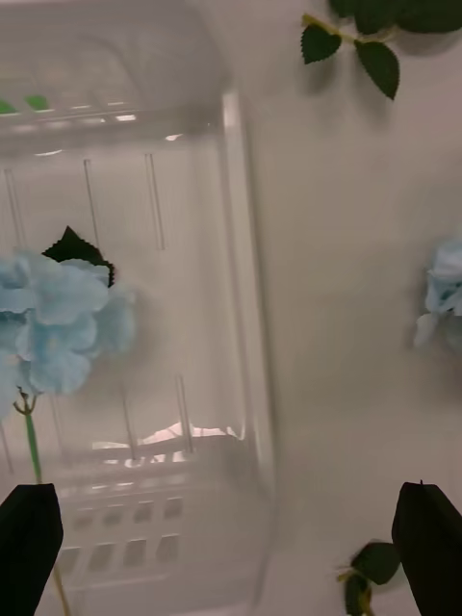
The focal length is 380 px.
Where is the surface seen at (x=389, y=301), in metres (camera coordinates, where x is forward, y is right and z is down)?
(0.328, 0.140, -0.006)

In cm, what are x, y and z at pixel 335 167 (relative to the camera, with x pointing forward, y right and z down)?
(30.7, 8.7, -11.5)

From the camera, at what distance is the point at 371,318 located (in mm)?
330

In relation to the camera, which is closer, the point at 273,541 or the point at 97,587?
the point at 97,587

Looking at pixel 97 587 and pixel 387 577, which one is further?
pixel 387 577

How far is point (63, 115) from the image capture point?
0.900 feet

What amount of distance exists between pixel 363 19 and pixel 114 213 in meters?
0.242

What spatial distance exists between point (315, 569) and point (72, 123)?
456 mm

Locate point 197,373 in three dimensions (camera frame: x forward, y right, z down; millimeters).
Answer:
(325, -27, 56)

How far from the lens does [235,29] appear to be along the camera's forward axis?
11.25 inches

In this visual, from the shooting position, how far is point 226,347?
0.323 metres

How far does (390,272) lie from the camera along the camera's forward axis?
32.4 centimetres

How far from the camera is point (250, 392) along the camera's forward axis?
310 millimetres

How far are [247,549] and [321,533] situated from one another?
0.127m

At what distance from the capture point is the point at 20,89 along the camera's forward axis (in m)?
0.242

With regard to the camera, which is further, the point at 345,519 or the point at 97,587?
the point at 345,519

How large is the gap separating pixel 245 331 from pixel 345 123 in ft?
0.608

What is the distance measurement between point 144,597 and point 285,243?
273mm

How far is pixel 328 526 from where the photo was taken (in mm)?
363

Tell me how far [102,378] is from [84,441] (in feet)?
0.198

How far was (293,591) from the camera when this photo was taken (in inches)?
14.72
